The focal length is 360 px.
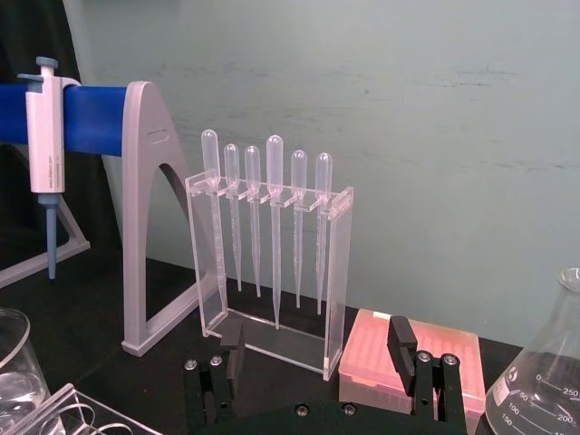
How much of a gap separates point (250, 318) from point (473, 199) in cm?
45.2

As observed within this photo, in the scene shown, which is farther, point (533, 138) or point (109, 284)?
point (533, 138)

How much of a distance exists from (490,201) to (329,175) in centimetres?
45.0

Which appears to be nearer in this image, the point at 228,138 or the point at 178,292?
the point at 178,292

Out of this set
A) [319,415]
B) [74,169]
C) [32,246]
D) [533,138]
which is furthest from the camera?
[74,169]

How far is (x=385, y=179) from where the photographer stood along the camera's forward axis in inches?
26.64

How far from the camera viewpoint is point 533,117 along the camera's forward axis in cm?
54.9

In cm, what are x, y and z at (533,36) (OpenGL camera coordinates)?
(35.3, 26.3, -51.2)

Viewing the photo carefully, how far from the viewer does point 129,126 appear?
0.333 meters

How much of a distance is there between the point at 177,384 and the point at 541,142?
62.0cm

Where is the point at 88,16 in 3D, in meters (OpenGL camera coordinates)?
(-0.457, 0.459, -0.803)

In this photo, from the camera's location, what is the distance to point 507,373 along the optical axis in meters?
0.293

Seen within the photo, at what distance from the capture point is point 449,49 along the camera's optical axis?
557 millimetres

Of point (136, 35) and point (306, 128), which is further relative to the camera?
point (136, 35)

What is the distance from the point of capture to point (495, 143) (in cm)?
58.5

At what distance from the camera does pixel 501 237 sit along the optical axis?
63.8 cm

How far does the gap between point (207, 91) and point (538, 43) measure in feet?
1.926

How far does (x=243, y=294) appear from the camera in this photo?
49.5 cm

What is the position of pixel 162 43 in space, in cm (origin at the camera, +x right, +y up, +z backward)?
(-27.1, 37.3, -75.8)

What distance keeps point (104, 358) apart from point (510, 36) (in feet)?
2.264

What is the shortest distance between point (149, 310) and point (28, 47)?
670 mm

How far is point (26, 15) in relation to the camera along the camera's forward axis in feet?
2.395

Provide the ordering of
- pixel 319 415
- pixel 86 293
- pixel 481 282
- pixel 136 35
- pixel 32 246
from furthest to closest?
pixel 136 35
pixel 481 282
pixel 32 246
pixel 86 293
pixel 319 415
